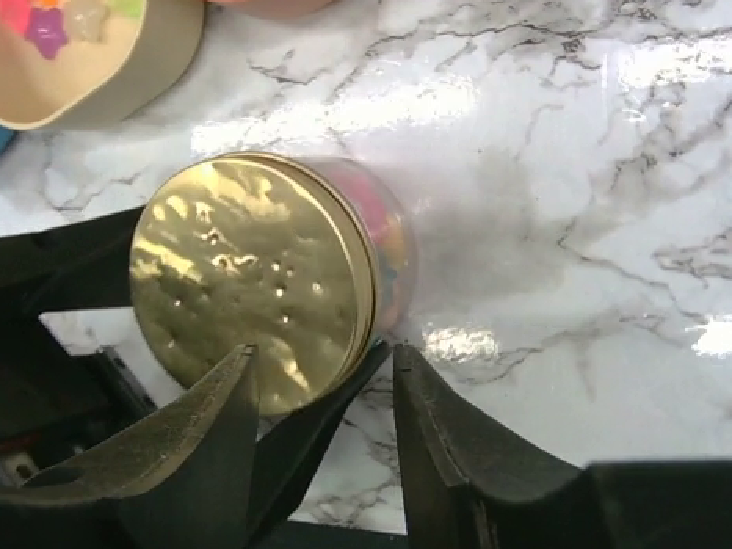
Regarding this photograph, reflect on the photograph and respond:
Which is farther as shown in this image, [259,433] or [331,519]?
[331,519]

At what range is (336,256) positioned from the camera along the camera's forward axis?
17.4cm

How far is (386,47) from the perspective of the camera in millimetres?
228

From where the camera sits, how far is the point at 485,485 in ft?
0.22

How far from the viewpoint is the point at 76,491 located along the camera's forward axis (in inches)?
2.56

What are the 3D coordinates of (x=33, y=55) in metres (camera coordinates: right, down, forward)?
(-0.149, -0.098, 0.271)

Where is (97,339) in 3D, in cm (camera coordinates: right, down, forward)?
(-13.1, 3.2, 29.7)

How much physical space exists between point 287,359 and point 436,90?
0.366 ft

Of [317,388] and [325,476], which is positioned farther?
[325,476]

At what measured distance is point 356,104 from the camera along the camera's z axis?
0.23 metres

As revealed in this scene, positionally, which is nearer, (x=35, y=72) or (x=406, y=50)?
(x=406, y=50)

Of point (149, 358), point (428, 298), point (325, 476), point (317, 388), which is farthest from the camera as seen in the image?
point (149, 358)

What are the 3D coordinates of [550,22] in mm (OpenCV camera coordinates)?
(62, -85, 208)

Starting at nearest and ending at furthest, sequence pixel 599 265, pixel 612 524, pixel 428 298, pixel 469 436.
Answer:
1. pixel 612 524
2. pixel 469 436
3. pixel 599 265
4. pixel 428 298

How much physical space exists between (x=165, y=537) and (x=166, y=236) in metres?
0.14

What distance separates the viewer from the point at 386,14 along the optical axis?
226 millimetres

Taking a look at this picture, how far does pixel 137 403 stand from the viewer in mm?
233

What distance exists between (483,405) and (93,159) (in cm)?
20.4

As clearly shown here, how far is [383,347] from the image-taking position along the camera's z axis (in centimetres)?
23.1

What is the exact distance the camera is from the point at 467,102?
221 millimetres

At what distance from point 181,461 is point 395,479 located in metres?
0.19

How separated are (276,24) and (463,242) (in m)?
0.11

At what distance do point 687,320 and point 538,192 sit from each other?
0.07 m
